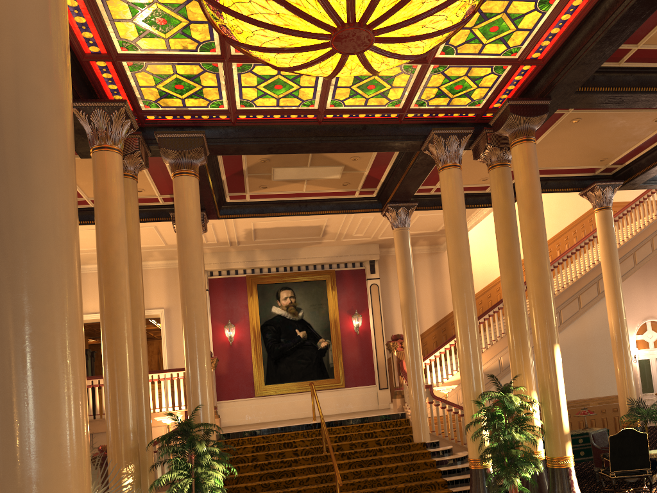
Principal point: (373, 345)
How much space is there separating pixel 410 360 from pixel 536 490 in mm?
4039

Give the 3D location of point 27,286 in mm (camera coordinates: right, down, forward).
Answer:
(-1282, -220, 2070)

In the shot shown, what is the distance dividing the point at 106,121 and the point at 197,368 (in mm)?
3261

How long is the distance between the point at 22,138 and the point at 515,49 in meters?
6.56

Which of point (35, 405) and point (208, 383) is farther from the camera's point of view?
point (208, 383)

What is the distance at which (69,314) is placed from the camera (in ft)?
7.14

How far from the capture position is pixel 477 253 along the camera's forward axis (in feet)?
57.4

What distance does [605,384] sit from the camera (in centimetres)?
1372

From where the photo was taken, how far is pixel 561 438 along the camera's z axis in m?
7.55

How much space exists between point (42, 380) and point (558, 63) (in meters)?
7.46

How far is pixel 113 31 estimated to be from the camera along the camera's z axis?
5.96 m

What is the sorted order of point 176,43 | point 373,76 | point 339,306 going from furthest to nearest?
1. point 339,306
2. point 373,76
3. point 176,43

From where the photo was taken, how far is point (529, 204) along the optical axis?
782 centimetres

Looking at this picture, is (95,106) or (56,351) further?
(95,106)

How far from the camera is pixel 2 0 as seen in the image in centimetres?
215

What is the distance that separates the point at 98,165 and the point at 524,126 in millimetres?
5646

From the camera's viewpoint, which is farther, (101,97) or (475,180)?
(475,180)

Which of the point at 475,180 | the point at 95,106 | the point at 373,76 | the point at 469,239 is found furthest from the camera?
the point at 469,239

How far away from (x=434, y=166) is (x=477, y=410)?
5.01m

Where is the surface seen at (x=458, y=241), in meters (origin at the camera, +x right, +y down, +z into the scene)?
(1.28, -1.58, 8.44)

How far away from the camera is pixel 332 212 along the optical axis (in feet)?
39.0

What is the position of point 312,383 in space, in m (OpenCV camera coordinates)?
(-1.34, 0.85, 12.63)

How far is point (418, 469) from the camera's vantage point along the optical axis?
10.6m
